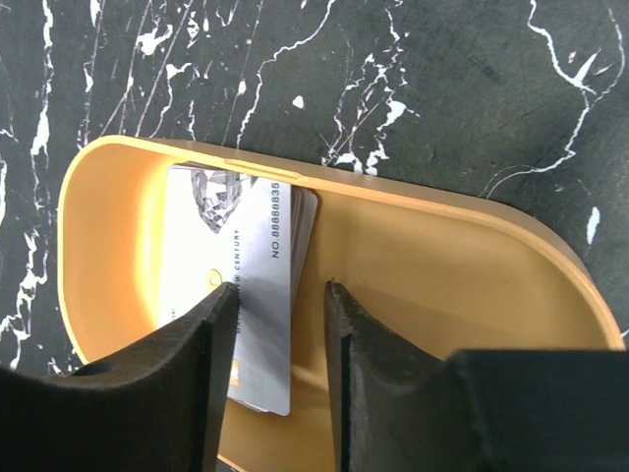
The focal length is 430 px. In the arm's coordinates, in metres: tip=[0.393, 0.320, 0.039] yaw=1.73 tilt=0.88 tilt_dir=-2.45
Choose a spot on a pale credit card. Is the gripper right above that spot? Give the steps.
Pale credit card: pixel (226, 238)
Where the gripper would land: (279, 290)
Error right in the picture ≈ -0.018 m
Error up in the picture ≈ 0.018 m
Picture right, in the arm's axes = (cos(yaw), sin(yaw)) = (cos(1.73), sin(1.73)) = (-0.159, 0.987)
Picture up, in the arm's axes = (-sin(yaw), cos(yaw)) = (-0.987, -0.159)
Move = error right · picture right + error up · picture up = -0.018 · (-0.159, 0.987) + 0.018 · (-0.987, -0.159) = (-0.015, -0.021) m
Target = tip + move = (0.393, 0.320) + (-0.015, -0.021) = (0.378, 0.299) m
Length of the move = √((-0.015)² + (-0.021)²) = 0.026 m
Lined up (within 0.02 m)? 0.026 ≥ 0.02, so no
